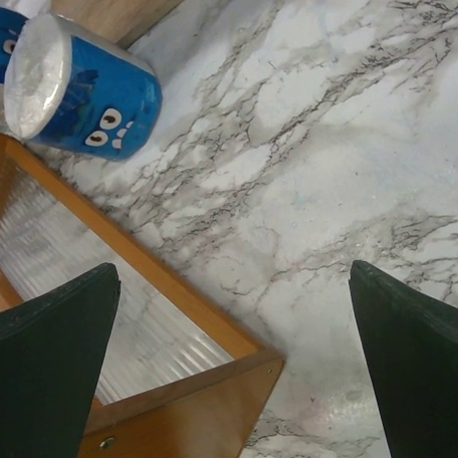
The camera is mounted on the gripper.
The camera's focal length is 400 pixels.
> Estimate the left/right move needed to align the gripper with the wooden board at [118, 6]. Tell me briefly.
5.3 in left or so.
> From the fingertips, how far forward (along the gripper axis) is the wooden board at [118, 6]? Tell me briefly.
Roughly 14.8 in ahead of the tips.
